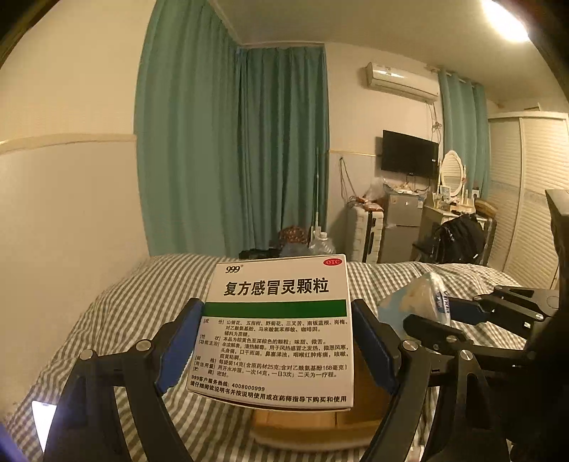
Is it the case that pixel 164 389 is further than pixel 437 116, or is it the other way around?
pixel 437 116

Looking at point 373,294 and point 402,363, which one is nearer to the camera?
point 402,363

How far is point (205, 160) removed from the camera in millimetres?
1296

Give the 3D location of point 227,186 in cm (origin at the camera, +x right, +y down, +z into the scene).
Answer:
(-41.8, -48.2, 177.9)

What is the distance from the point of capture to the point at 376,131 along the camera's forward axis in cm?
190.0

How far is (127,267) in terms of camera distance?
0.632 metres

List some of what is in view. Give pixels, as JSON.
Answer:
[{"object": "lit phone", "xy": [42, 423]}, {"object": "tissue pack", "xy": [416, 302]}]

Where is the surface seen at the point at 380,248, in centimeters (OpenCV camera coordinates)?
(98.6, 4.9, 191.4)

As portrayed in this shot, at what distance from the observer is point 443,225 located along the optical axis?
117.1cm

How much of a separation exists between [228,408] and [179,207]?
3.314 ft

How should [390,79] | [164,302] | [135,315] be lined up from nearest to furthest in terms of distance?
[135,315] < [164,302] < [390,79]

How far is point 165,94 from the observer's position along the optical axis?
2.540 ft

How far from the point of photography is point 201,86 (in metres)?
1.102

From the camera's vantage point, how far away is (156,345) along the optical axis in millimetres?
68

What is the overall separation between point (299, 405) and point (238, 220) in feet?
7.210

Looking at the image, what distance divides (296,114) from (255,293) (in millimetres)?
2356

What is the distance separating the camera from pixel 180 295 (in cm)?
55.0

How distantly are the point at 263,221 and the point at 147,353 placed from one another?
2355 millimetres
